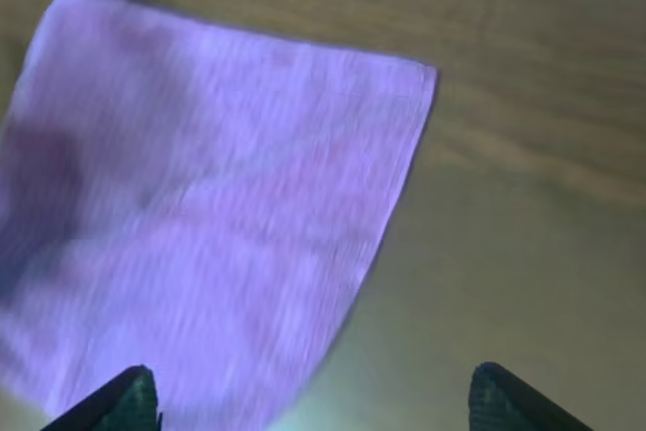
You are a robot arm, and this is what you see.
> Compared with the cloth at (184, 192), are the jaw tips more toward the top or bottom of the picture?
bottom
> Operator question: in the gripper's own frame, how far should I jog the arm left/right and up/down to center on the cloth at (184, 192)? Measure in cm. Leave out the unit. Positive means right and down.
(-8.6, 5.6)
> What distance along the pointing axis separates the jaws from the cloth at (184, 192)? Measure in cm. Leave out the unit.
25.1
